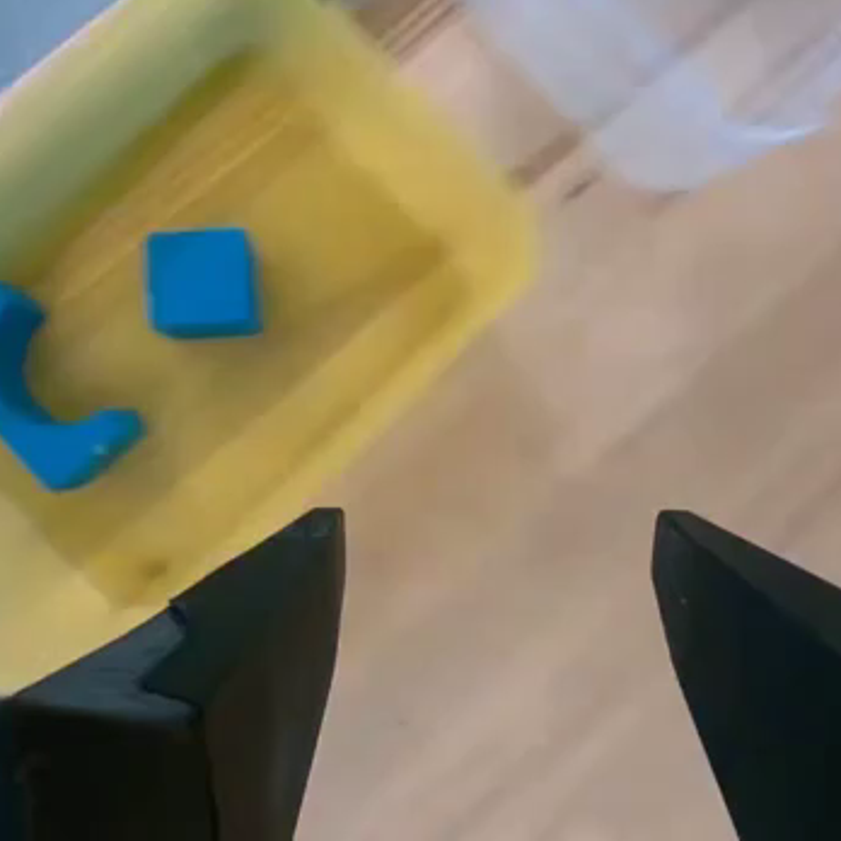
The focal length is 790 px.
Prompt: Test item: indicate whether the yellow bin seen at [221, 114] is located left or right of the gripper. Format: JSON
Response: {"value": "left"}

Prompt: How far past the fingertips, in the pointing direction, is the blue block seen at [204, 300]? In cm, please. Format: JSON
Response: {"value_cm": 13.4}

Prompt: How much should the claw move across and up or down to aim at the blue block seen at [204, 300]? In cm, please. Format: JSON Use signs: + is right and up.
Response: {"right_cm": -8.2, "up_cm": 0.7}

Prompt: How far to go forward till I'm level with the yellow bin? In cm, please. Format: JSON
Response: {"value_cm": 18.7}

